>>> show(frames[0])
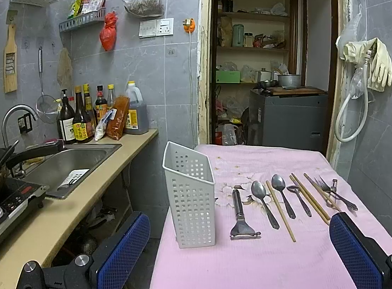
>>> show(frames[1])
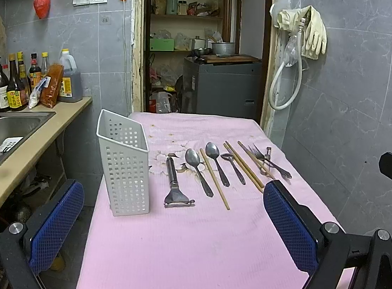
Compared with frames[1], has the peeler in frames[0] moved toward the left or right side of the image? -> Right.
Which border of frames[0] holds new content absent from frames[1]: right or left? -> Left.
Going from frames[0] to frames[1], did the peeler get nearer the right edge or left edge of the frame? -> Left edge.
